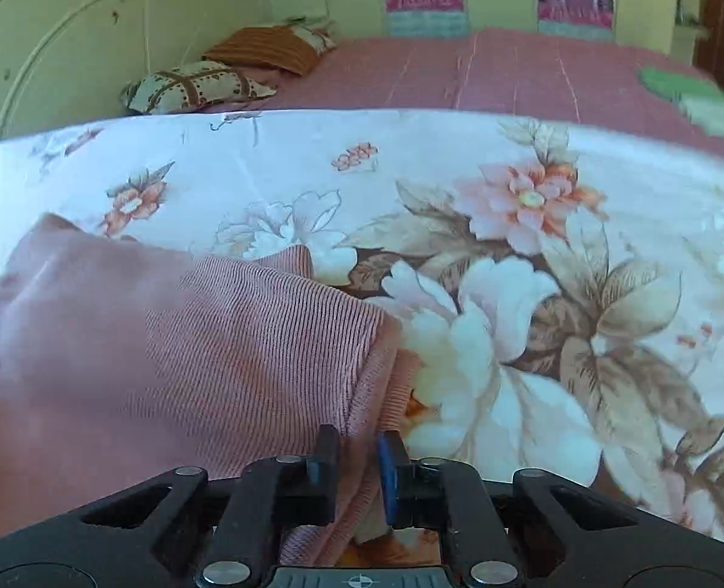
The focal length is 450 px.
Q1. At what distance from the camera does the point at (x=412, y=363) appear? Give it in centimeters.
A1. The depth is 17.9 cm.

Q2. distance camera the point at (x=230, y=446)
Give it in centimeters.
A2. The point at (x=230, y=446) sits about 12.8 cm away.

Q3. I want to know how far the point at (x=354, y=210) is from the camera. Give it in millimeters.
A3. About 264 mm from the camera.

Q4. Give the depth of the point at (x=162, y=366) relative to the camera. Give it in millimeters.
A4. 145 mm, roughly.

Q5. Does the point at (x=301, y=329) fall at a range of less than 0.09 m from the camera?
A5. No

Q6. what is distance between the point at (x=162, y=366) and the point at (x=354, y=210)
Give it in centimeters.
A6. About 15.4 cm apart.

